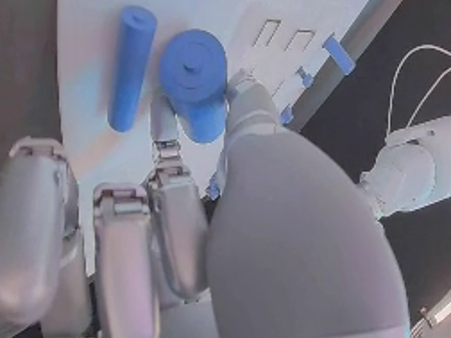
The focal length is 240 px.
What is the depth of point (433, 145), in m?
0.295
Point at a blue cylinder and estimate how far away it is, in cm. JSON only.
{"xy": [129, 63], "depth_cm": 8.9}
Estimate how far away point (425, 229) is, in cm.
81.9
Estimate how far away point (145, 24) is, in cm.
8.3
